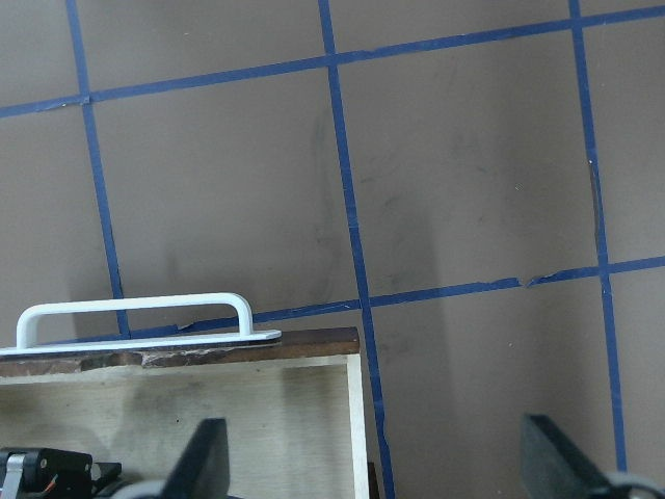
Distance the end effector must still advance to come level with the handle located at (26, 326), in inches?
7.1 inches or so.
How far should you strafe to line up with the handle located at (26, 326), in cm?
23.4 centimeters left.
